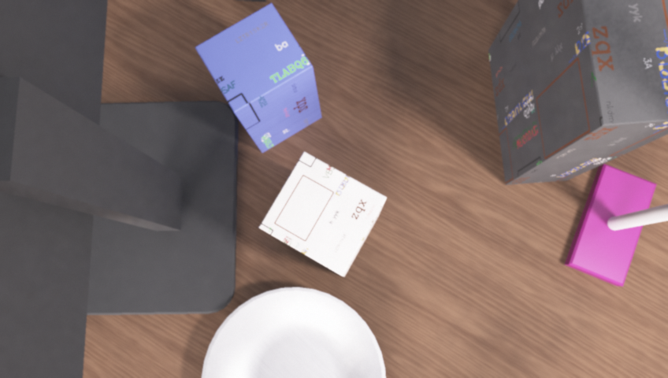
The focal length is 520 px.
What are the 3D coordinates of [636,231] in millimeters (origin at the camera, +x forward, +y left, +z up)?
(510, -295, -42)

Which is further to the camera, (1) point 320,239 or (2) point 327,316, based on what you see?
(2) point 327,316

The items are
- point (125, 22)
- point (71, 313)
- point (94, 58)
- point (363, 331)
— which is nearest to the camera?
point (71, 313)

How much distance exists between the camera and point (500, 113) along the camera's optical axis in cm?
53.5

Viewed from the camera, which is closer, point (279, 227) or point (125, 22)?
point (279, 227)

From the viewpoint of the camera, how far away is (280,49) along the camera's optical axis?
1.393 ft

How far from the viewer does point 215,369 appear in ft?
1.613

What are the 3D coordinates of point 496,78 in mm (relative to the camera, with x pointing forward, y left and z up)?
(539, -168, 114)

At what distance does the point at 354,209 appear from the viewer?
0.409 m

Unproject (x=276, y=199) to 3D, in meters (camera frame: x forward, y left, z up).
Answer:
(0.412, 0.045, -0.008)

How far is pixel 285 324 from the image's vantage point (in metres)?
0.514

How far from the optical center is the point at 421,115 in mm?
552

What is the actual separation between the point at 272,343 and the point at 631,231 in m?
0.367

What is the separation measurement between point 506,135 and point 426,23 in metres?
0.154

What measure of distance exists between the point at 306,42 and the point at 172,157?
0.189 m

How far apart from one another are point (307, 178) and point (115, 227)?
23.8cm

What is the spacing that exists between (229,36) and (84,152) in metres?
0.155

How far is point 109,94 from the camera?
0.567 meters

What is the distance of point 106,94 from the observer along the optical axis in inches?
22.32

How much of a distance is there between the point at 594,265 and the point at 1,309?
487 millimetres

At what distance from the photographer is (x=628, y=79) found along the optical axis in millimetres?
334

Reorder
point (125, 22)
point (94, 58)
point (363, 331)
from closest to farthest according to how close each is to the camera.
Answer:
point (94, 58), point (363, 331), point (125, 22)

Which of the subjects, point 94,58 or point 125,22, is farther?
point 125,22
